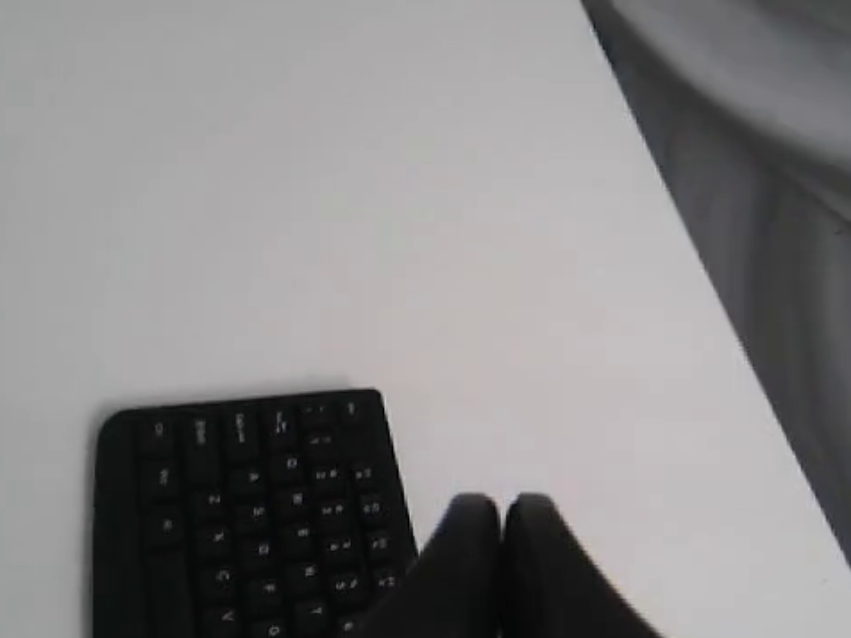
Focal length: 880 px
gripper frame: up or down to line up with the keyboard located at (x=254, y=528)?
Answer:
down
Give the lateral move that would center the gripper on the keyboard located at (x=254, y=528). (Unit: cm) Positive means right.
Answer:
-11.0
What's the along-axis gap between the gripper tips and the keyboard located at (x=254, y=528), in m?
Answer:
0.264
